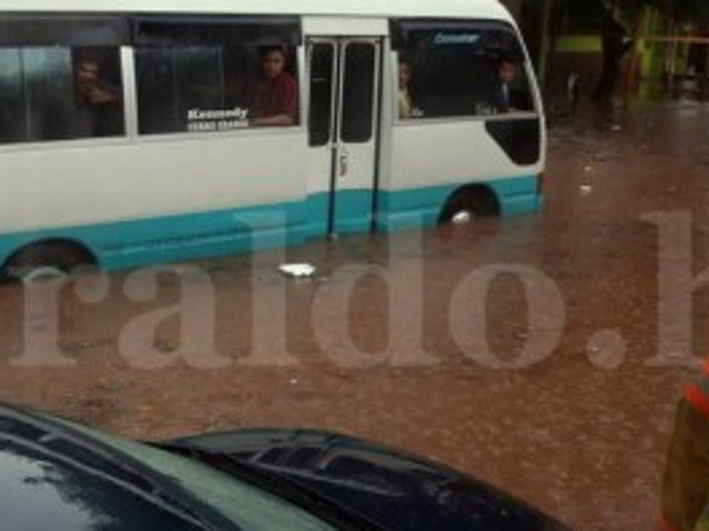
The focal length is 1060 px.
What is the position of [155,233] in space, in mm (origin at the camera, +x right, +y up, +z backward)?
(-1545, 250, -8123)

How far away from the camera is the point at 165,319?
290 inches

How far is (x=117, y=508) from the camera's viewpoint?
6.82 ft

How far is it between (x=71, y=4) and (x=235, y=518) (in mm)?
5737

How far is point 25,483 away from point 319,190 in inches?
289

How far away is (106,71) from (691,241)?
635 cm

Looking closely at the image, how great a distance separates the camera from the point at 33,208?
24.1 feet

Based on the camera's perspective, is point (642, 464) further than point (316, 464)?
Yes

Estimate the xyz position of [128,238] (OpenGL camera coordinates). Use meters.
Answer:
(-1.72, 0.20, -7.96)

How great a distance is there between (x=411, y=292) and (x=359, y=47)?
230cm

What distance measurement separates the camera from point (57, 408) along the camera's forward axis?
585 centimetres

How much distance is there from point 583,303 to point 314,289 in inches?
81.3

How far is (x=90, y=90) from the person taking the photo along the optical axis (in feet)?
24.8

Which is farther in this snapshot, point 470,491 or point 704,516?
point 470,491

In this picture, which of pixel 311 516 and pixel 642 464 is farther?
pixel 642 464

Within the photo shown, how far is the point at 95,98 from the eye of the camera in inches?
298

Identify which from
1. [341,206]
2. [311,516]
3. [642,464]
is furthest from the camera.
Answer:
[341,206]

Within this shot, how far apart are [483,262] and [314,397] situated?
359 cm

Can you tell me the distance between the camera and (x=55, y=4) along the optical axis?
7218 mm

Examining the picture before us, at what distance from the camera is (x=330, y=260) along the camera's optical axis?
9178mm

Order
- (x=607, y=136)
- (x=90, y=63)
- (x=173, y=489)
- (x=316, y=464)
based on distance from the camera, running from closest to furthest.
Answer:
1. (x=173, y=489)
2. (x=316, y=464)
3. (x=90, y=63)
4. (x=607, y=136)

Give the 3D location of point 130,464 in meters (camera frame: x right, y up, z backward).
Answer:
(-0.50, -0.45, -2.37)

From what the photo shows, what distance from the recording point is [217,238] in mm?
8613
